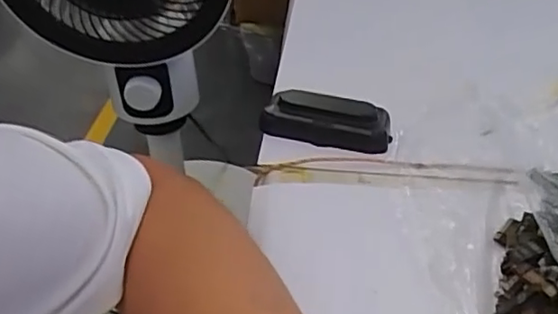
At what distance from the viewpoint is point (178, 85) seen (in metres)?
0.693

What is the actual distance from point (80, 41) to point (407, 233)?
371 millimetres

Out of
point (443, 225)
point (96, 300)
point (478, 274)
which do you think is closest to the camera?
point (96, 300)

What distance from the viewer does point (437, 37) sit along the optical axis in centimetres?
118.7

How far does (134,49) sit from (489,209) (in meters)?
0.367

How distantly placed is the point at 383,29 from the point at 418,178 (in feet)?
2.732

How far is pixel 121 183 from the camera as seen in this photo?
321mm

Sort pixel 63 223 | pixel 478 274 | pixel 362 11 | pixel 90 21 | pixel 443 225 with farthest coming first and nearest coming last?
1. pixel 362 11
2. pixel 90 21
3. pixel 443 225
4. pixel 478 274
5. pixel 63 223

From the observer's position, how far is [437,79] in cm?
134.4

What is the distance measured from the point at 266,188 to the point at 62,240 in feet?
0.637

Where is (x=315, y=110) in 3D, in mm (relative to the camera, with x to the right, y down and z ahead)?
(31, -38, 495)

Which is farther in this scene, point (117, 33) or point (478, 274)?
point (117, 33)

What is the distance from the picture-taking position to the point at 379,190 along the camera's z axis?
17.79 inches

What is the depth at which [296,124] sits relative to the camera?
502 mm

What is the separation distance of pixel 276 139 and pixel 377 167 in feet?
0.294

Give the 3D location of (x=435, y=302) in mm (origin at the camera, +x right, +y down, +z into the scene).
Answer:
(94, 87, 361)

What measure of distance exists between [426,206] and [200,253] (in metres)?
0.182

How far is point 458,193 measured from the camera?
1.453 feet

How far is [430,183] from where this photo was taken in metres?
0.468

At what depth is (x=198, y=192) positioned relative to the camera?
371 millimetres

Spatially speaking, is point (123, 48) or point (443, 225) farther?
point (123, 48)

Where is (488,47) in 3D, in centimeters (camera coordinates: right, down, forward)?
(44.0, -23.1, 123.5)

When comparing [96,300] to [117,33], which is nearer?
[96,300]
